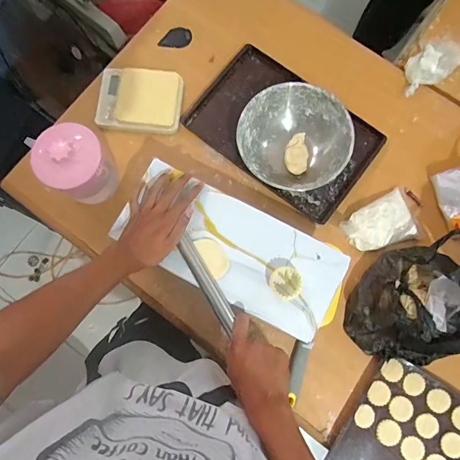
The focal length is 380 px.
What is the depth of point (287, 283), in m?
0.588
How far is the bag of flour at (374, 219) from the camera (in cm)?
74.7
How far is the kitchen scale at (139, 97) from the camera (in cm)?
81.7
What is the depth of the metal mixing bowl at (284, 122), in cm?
76.4
